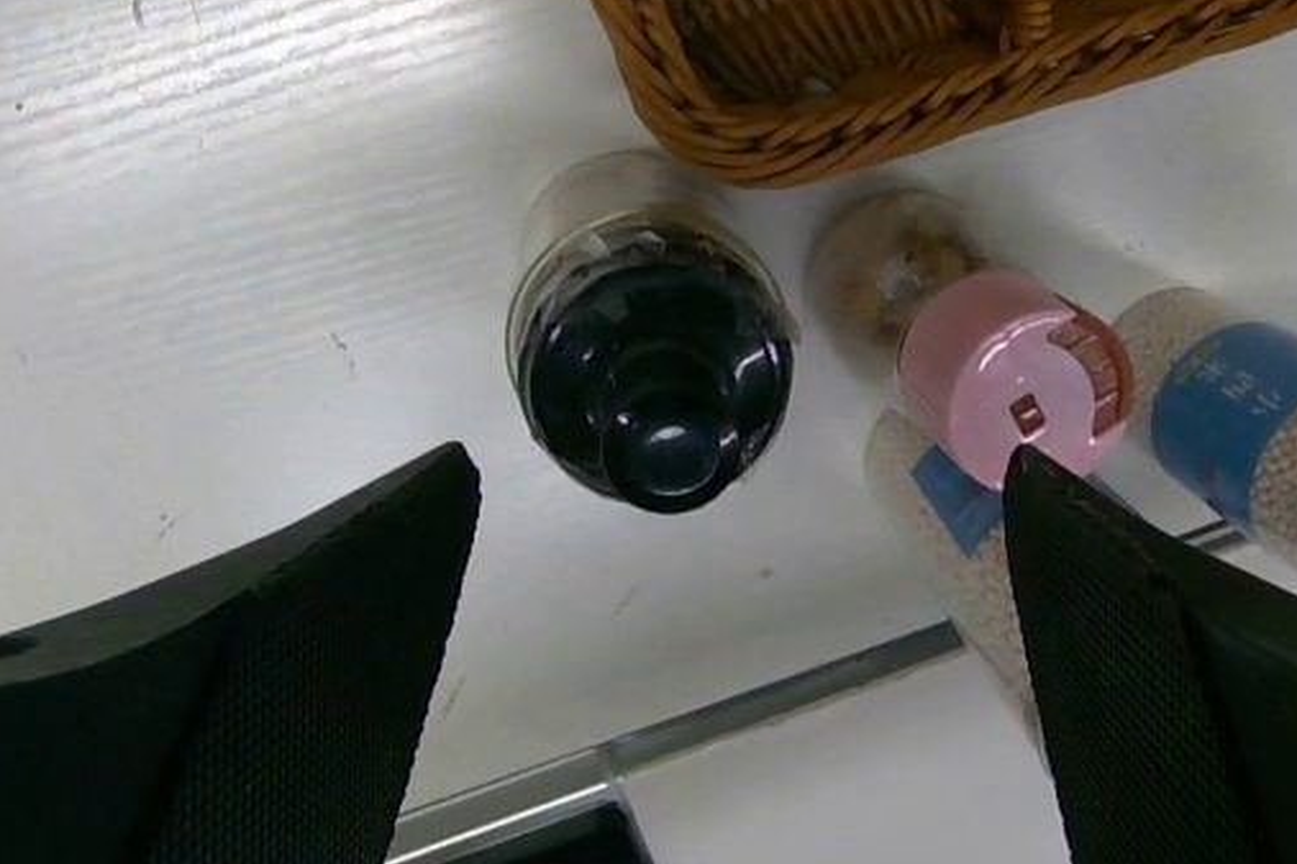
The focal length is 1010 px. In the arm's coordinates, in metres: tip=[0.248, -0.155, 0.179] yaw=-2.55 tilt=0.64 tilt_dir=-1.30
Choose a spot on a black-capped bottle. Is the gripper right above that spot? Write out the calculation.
Black-capped bottle: at (652, 360)
Where the gripper would land: (692, 373)
Offset right in the image ≈ -0.007 m
Offset up in the image ≈ 0.002 m
Image right, in the arm's axes = (cos(yaw), sin(yaw)) = (cos(-2.55), sin(-2.55)) = (-0.830, -0.558)
Image up, in the arm's axes = (-sin(yaw), cos(yaw)) = (0.558, -0.830)
Move = offset right · image right + offset up · image up = -0.007 · (-0.830, -0.558) + 0.002 · (0.558, -0.830) = (0.007, 0.002) m
New position = tip + move = (0.248, -0.155) + (0.007, 0.002) = (0.255, -0.153) m
Distance to move = √(0.007² + 0.002²) = 0.007 m
Lined up (within 0.02 m)? 0.007 < 0.02, so yes
